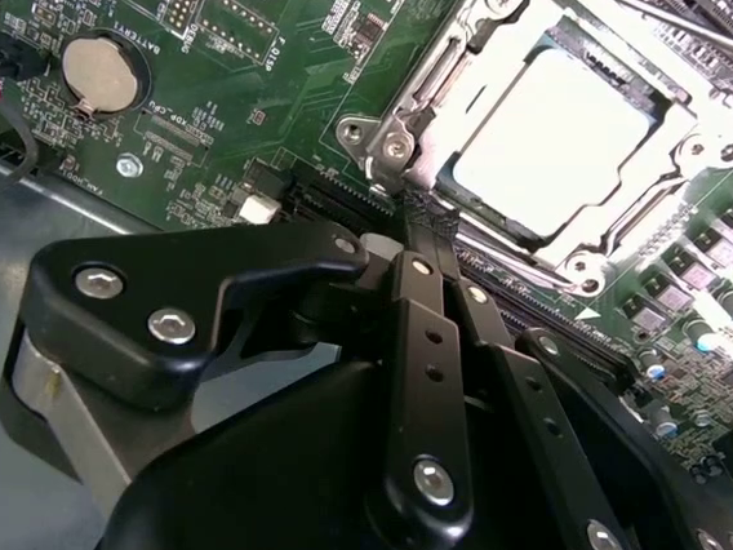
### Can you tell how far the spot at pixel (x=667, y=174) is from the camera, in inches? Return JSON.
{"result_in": 5.7}

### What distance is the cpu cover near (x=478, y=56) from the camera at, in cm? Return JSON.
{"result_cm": 12.9}

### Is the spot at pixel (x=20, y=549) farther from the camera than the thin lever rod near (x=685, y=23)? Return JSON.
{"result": true}

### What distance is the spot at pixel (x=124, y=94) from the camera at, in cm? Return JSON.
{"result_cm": 14.0}

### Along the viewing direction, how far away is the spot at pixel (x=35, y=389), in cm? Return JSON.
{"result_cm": 7.5}

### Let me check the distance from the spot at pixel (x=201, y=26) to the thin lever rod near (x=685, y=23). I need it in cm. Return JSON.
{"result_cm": 12.5}

